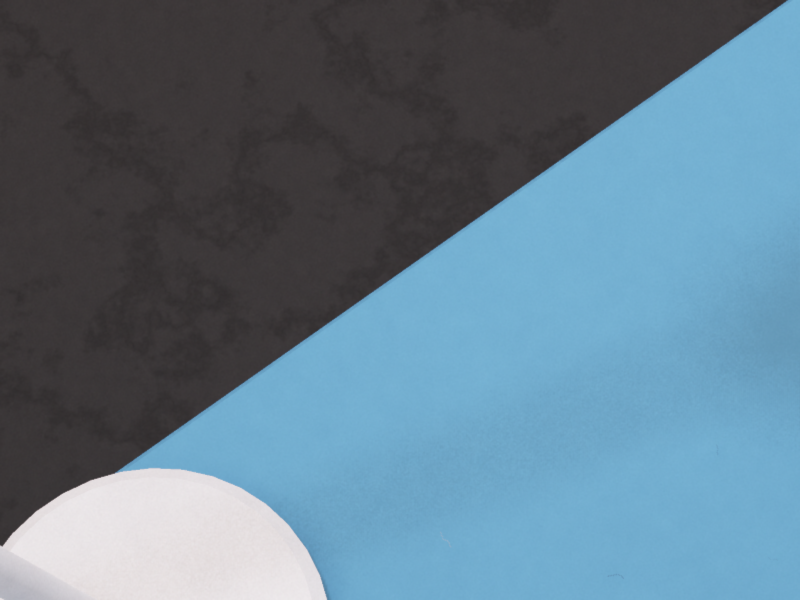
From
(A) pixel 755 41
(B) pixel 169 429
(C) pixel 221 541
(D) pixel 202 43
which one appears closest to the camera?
(C) pixel 221 541

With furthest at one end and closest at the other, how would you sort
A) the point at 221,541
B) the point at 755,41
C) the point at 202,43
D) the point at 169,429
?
the point at 202,43 → the point at 169,429 → the point at 755,41 → the point at 221,541

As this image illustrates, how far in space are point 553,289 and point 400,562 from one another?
0.12 m

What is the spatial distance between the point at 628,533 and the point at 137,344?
3.288 feet

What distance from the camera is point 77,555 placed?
22.07 inches

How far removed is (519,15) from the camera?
168.1 centimetres

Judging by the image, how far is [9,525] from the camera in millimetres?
1457

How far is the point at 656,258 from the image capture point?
0.63m

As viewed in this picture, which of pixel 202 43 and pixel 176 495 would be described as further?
pixel 202 43

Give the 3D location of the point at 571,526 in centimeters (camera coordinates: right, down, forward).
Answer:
(6.1, 8.0, 58.3)

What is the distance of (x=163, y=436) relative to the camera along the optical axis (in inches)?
58.70

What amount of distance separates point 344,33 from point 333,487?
3.724ft

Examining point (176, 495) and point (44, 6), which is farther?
point (44, 6)

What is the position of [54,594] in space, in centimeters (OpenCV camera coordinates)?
(-9.7, 8.2, 46.2)

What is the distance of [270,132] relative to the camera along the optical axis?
162.4cm

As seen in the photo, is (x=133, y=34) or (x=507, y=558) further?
(x=133, y=34)

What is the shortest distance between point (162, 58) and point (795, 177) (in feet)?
3.64

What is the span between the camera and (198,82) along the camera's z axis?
164.9cm

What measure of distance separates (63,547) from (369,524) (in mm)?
106

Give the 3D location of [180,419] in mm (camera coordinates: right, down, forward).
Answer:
(-199, 108, 1498)

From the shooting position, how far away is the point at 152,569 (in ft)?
1.83

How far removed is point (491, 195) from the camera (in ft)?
5.23

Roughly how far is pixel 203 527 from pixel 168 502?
0.050 ft
